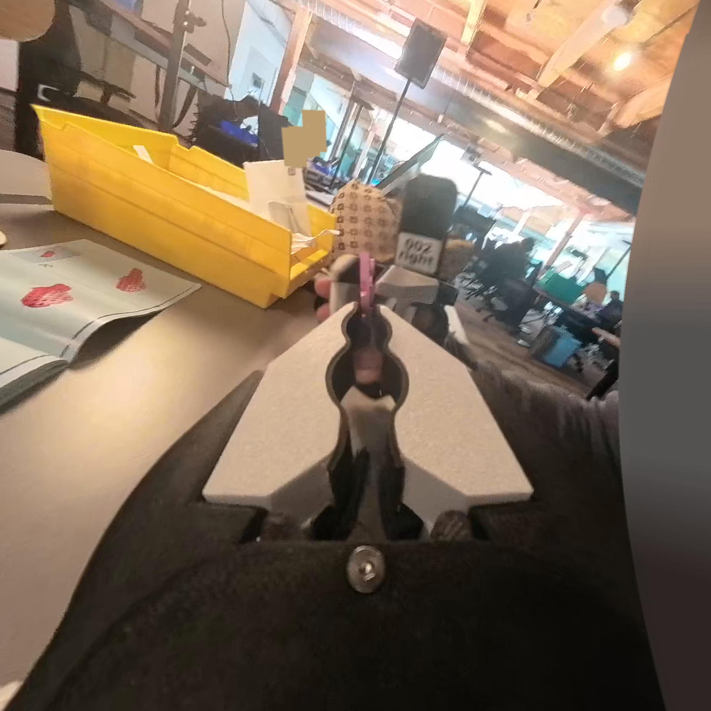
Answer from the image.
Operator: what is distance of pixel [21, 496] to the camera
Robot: About 6.0 in
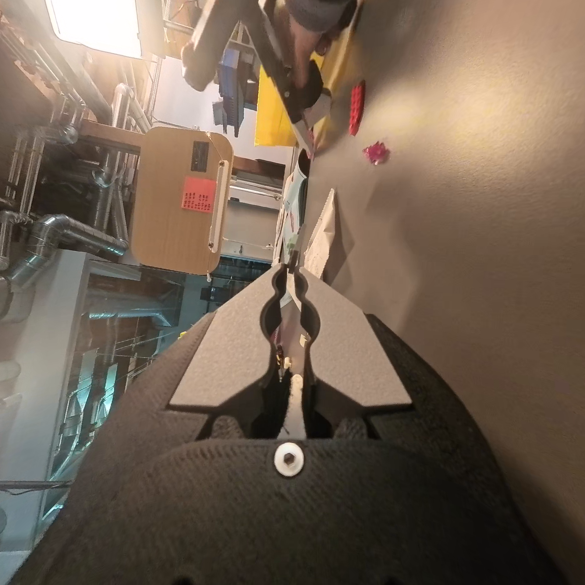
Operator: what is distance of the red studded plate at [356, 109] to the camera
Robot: About 8.2 in
